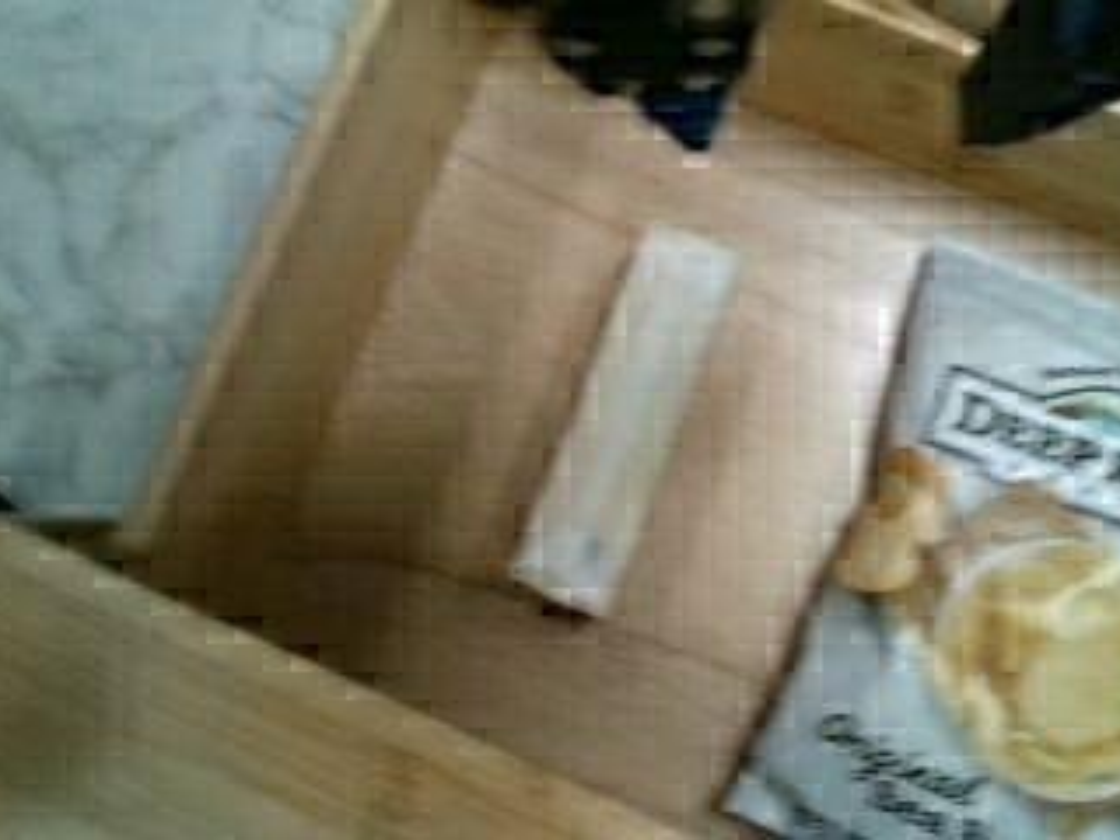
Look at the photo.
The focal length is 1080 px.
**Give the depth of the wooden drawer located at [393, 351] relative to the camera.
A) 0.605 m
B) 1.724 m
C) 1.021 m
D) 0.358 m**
D

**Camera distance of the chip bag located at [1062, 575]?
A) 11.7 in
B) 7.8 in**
A

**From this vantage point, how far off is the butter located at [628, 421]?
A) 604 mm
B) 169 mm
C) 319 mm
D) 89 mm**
C

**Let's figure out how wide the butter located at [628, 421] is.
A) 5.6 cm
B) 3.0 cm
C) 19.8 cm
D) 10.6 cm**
B

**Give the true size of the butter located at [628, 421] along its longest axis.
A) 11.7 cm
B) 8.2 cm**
A

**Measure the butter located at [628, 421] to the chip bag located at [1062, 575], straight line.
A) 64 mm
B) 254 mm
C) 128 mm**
C

